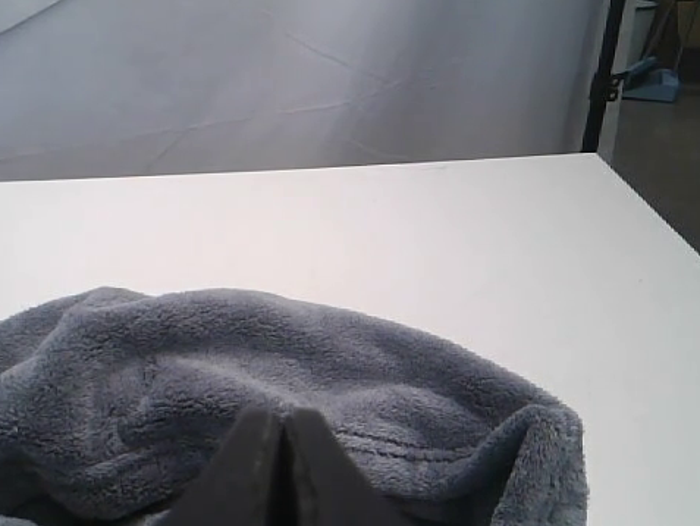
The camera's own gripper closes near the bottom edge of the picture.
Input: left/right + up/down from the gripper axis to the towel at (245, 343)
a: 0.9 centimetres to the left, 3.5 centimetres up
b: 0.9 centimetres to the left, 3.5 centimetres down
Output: b
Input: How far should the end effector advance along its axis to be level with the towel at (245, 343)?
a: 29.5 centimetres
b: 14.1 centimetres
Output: b
